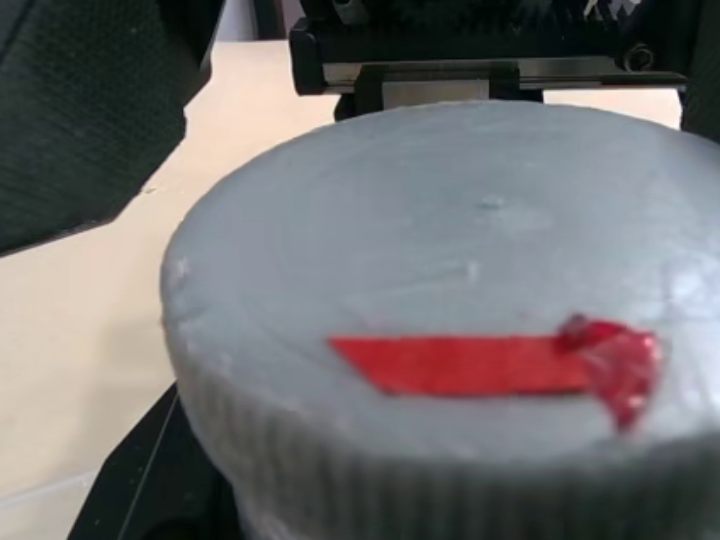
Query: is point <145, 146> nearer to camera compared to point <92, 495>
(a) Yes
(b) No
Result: b
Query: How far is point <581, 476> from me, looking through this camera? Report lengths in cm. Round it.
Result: 5cm
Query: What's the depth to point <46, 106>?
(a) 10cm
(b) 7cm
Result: b
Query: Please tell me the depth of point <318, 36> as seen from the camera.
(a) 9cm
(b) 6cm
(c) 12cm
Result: c
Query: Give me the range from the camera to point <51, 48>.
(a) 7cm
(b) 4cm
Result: a
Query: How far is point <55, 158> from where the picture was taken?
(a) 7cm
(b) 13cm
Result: a
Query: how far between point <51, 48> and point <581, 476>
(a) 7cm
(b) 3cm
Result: a
